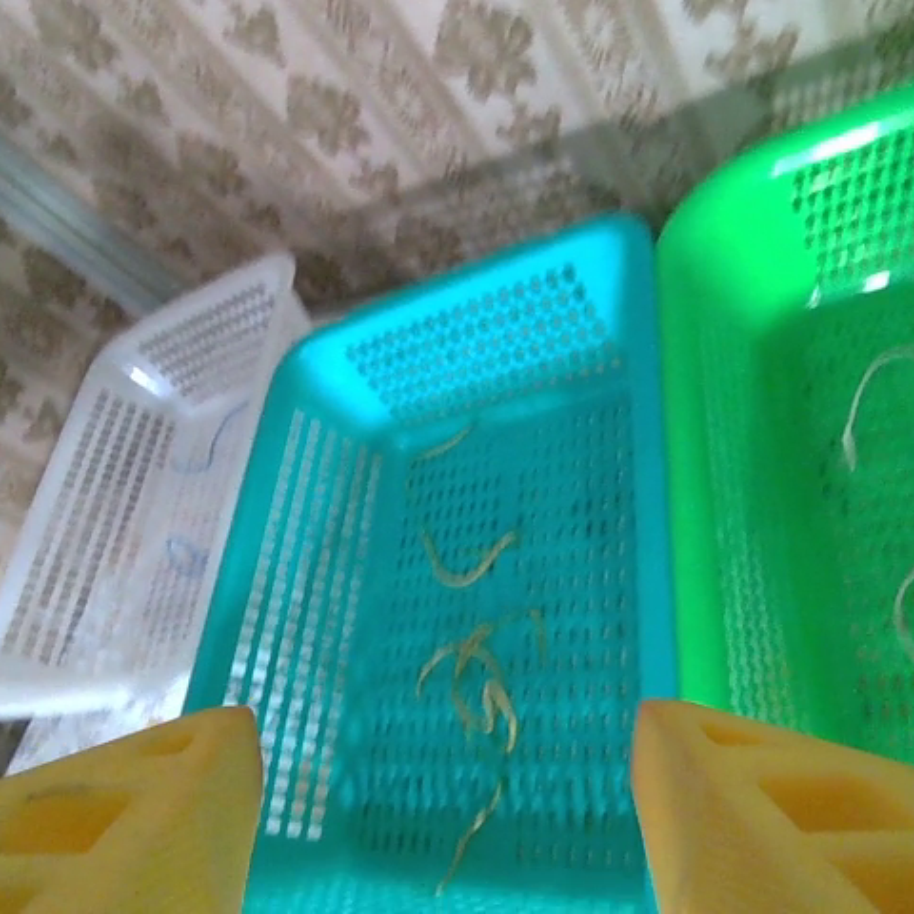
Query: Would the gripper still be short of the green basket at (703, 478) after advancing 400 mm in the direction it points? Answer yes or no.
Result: No.
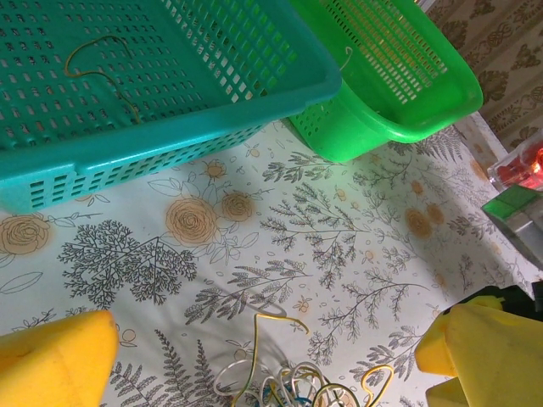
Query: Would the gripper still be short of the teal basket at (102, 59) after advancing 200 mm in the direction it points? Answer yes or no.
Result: Yes.
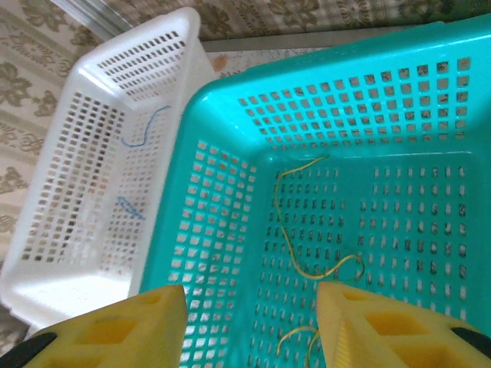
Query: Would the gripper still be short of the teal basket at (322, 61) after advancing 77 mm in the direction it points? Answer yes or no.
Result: Yes.
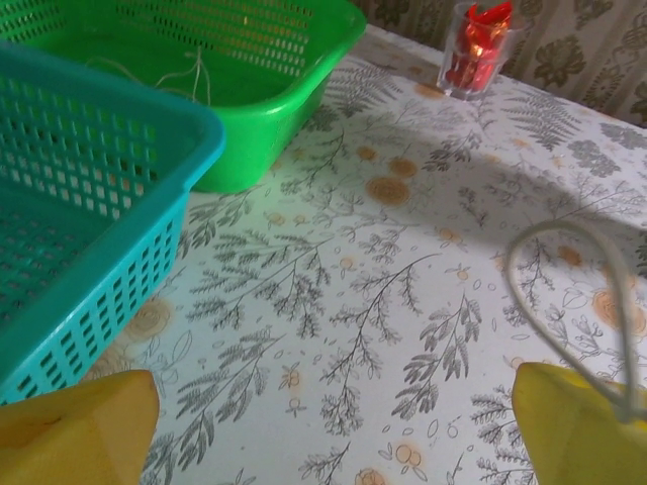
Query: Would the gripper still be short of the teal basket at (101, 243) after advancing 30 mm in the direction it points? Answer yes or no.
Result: Yes.
